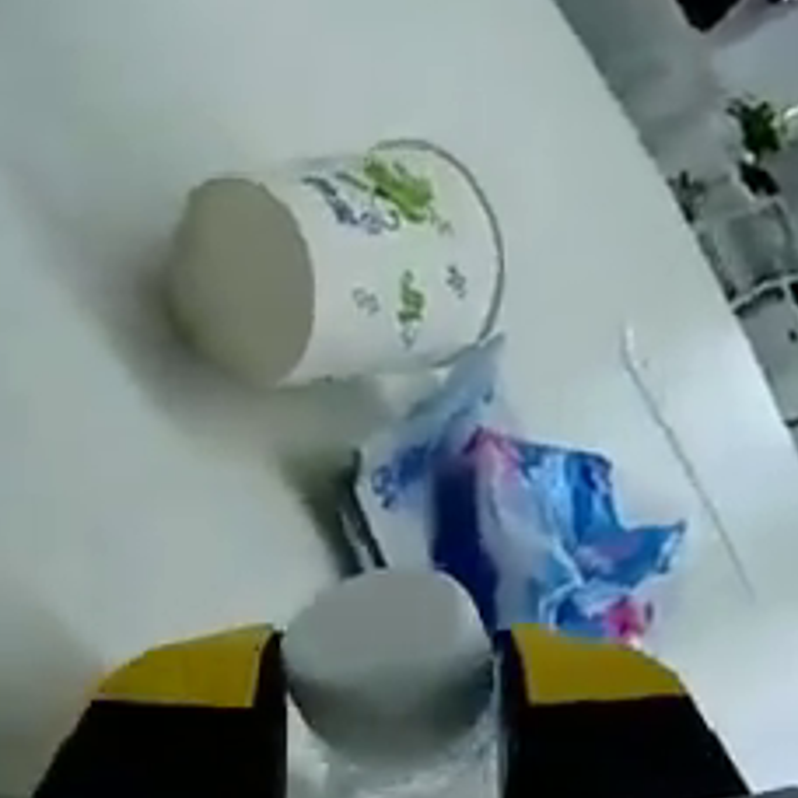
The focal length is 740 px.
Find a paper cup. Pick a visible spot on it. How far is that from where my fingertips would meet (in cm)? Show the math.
Where the fingertips would meet: at (377, 594), depth ~ 12.4 cm
Paper cup: at (337, 264), depth ~ 16.6 cm
Forward = object depth - fingertip depth = 16.6 - 12.4 = 4.2 cm
Right of the fingertips ~ -1.0 cm
Down from the fingertips ~ -6.1 cm
Distance = sqrt(forward**2 + right**2 + down**2) = sqrt(4.2**2 + (-1.0)**2 + (-6.1)**2) = 7.5 cm
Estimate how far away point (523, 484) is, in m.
0.229
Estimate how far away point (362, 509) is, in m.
0.199
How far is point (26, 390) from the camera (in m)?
0.148
